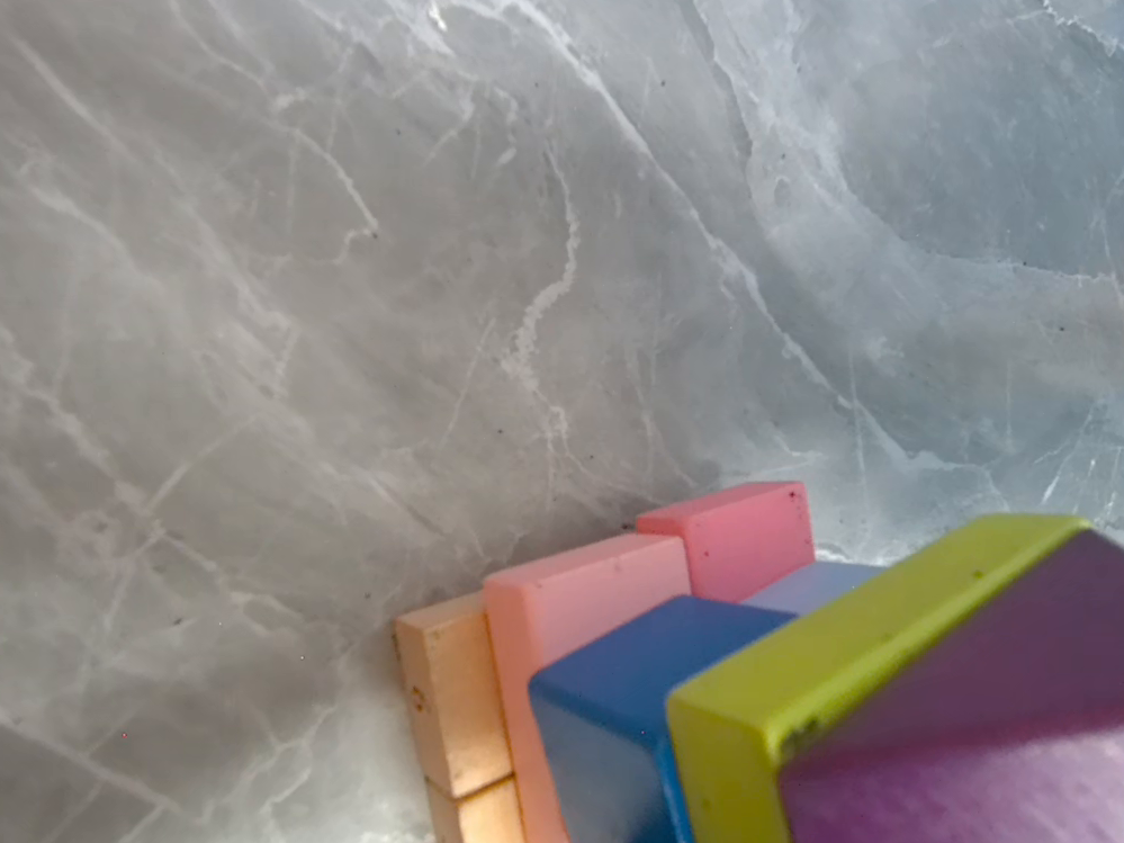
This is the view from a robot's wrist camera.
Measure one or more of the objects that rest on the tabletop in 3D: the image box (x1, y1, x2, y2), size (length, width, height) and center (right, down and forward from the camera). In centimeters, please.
1. natural wood block: [394, 592, 513, 798], [2.6, 1.2, 1.5], [-1.8, 4.1, 11.9] cm

